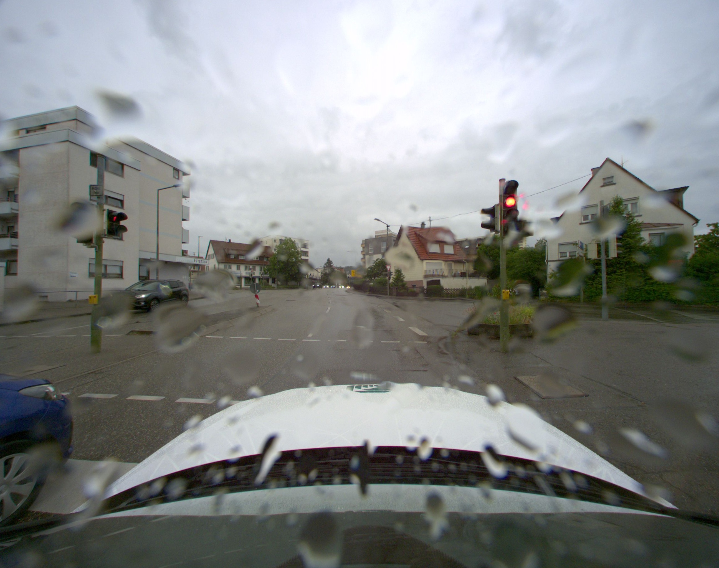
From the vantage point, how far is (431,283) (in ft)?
104

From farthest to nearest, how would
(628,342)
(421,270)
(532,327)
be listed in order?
(421,270) → (532,327) → (628,342)

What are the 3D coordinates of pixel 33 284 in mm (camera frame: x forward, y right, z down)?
(20579, -25303, 195)

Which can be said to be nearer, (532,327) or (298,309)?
(532,327)

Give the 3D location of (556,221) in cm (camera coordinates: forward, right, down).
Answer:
(2310, 1652, -518)

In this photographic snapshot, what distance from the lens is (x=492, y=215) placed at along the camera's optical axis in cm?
583

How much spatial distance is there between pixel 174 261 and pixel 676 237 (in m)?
43.2

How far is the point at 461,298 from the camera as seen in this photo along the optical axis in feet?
79.1

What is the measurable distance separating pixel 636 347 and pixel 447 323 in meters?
5.52

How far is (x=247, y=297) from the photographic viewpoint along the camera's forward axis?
1443 cm

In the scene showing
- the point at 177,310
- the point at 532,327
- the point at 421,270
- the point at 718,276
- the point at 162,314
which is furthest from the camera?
the point at 421,270

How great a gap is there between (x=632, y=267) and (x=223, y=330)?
2451 cm

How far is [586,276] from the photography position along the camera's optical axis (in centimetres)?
1982

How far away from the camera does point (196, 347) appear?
250 inches

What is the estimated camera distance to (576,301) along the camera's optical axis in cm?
1985

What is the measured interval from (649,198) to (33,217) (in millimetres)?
46118

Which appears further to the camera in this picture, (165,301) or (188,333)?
(165,301)

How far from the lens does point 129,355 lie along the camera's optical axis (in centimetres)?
554

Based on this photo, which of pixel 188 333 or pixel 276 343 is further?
pixel 188 333

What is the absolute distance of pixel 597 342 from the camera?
5935mm

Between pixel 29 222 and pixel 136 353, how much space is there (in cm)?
2658

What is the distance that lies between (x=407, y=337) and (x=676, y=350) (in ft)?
17.2

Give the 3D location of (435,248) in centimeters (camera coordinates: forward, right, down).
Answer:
(3427, 898, -428)
